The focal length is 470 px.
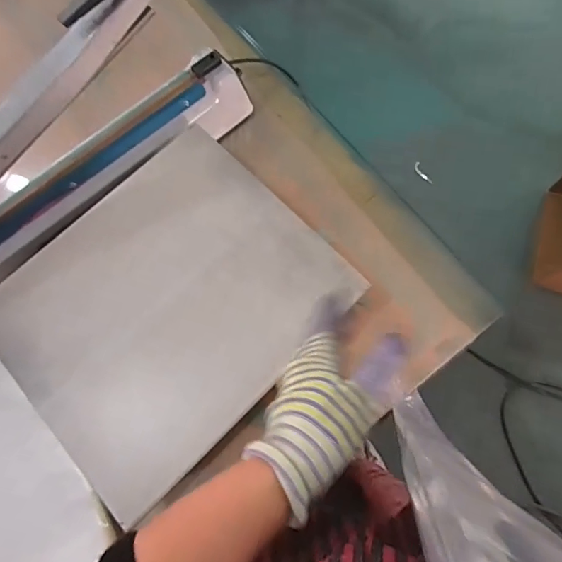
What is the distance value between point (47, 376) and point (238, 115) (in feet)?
1.303

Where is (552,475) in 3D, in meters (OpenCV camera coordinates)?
(0.663, 0.471, 1.184)

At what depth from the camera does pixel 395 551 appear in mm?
431

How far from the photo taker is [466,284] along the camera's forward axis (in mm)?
579

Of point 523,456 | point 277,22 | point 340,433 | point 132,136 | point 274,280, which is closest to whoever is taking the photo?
point 340,433

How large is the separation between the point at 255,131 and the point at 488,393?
0.956 m

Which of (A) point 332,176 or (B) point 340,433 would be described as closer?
(B) point 340,433

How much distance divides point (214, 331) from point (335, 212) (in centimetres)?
22.3

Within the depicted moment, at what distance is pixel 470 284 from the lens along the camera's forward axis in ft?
1.896

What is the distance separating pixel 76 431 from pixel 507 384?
1.089 m

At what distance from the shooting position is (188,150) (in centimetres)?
55.8

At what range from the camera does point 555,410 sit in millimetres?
1215

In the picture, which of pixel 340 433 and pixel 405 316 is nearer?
pixel 340 433

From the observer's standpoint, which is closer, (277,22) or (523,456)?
(523,456)

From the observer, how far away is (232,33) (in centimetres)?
71.3

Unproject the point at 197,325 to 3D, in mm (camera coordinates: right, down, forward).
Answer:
(-95, 49, 533)

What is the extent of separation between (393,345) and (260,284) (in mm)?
223

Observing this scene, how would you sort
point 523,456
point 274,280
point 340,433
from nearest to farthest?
1. point 340,433
2. point 274,280
3. point 523,456

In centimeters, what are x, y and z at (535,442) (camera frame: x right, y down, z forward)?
(63.6, 40.1, 120.4)

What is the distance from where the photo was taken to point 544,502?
46.21 inches

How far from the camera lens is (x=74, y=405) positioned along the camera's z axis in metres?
0.509

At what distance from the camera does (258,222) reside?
0.530m

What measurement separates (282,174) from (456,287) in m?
0.268
